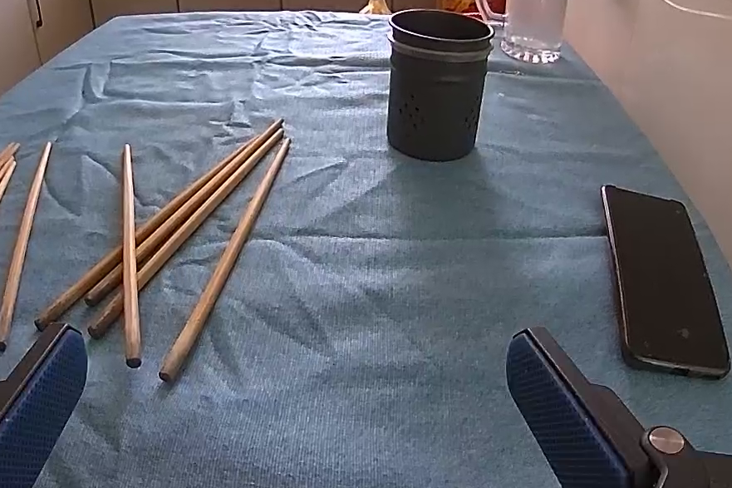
**Looking at this photo, is the black phone or the dark perforated utensil holder farther from where the picture was taken? Reply in plain English.**
In this photo, of the black phone and the dark perforated utensil holder, the more distant one is the dark perforated utensil holder.

**open gripper how much for the dark perforated utensil holder? Reply in plain English.**
To grasp the dark perforated utensil holder, the gripper must open about 7.2 cm.

**The dark perforated utensil holder seen at (439, 90) from the black phone seen at (664, 273), distance? Reply in plain English.**
The estimated distance from the black phone to the dark perforated utensil holder is 20.3 cm.

